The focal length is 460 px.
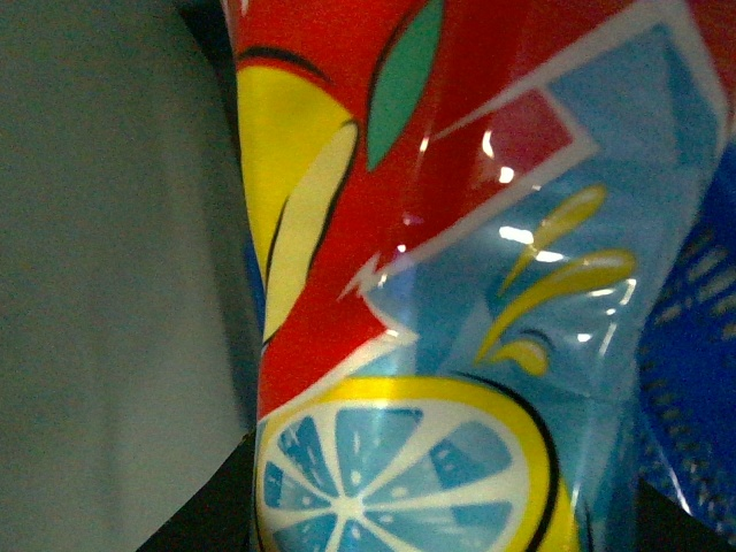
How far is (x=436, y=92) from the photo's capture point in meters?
0.060

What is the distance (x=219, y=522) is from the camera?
2.40 inches

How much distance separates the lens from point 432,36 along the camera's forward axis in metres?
0.057

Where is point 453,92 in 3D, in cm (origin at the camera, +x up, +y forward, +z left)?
(2.5, 5.9, -1.1)

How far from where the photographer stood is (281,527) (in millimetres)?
64

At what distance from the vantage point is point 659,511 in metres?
0.063

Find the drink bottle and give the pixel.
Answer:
[437,289]

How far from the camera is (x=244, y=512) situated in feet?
0.208

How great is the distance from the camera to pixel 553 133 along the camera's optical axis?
2.40 inches

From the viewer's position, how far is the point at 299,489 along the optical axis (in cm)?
6.5

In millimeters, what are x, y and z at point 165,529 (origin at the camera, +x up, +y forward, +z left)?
(-33, 60, 27)
